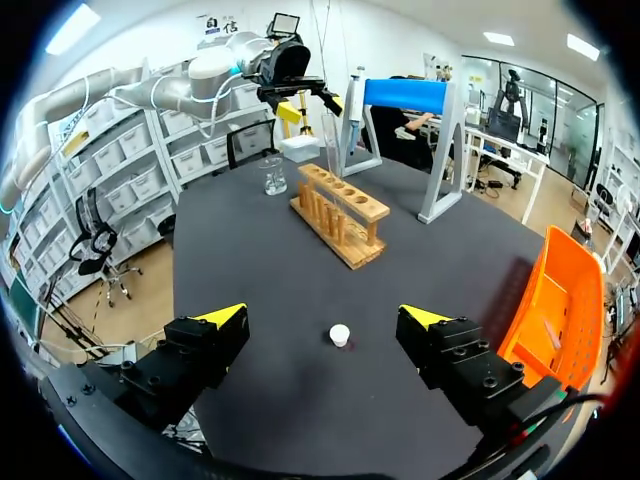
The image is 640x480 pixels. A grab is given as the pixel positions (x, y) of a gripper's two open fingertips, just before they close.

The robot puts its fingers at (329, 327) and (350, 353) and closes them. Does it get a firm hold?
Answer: Yes

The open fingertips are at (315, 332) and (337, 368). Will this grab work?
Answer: No

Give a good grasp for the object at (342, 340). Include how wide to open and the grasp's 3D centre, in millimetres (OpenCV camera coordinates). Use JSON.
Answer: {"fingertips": [[322, 340], [357, 338]], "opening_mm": 41, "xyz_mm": [19, 125, 225]}

